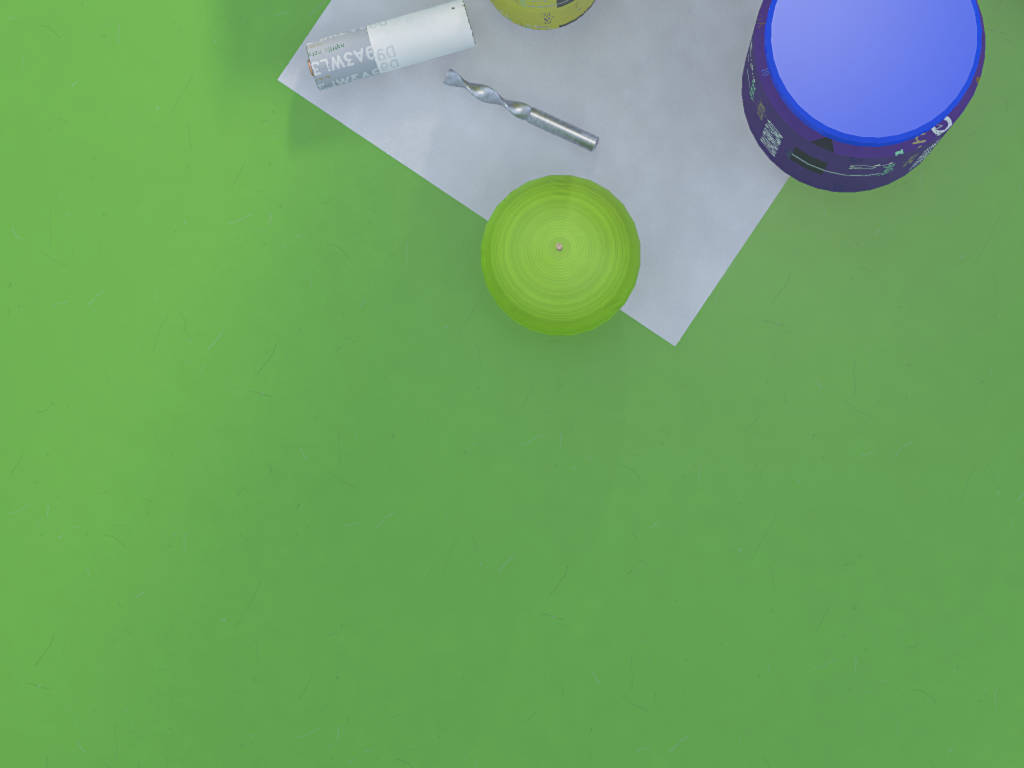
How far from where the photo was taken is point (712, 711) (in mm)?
1309

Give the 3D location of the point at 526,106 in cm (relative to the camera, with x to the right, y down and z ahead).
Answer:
(0.6, -11.9, 131.9)

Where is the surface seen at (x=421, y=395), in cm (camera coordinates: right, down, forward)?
(-3.9, 0.5, 131.9)

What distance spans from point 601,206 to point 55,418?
10.07 inches

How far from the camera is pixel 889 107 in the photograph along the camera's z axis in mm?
1174

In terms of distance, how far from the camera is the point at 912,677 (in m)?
1.306

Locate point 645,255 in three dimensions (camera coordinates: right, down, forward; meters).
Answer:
(0.057, -0.055, 1.319)

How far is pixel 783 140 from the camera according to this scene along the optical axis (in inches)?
48.74

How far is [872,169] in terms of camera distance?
1.231 m

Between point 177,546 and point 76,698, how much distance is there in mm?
78

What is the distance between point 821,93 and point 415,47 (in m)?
0.209

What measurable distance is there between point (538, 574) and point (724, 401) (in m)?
0.109

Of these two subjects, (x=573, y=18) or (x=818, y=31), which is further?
(x=573, y=18)

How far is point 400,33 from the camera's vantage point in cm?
130.6

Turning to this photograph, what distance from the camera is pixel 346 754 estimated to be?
4.307 ft

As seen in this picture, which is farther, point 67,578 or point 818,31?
point 67,578

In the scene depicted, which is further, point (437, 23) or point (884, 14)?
point (437, 23)

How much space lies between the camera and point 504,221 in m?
1.270

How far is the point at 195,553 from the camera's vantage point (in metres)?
1.319

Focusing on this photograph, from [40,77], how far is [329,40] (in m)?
0.129

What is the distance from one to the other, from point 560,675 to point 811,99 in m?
0.286
